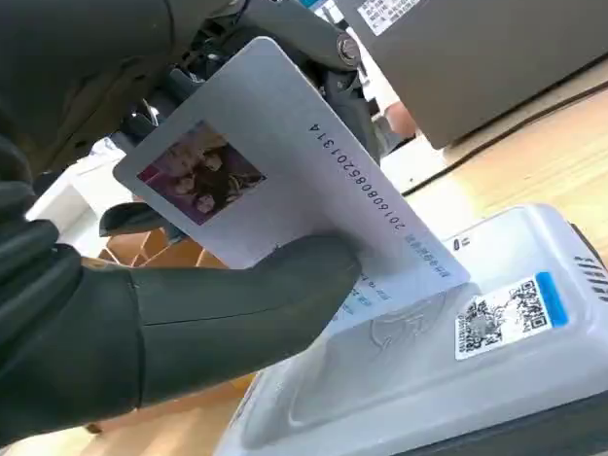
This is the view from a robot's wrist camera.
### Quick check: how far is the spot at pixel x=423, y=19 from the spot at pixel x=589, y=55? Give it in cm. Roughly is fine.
13

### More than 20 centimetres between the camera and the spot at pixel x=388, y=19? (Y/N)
Y

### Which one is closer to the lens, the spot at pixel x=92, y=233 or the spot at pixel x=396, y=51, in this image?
spot at pixel x=396, y=51

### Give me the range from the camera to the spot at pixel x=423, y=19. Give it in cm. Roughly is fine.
33

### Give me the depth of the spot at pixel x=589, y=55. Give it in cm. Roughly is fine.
31

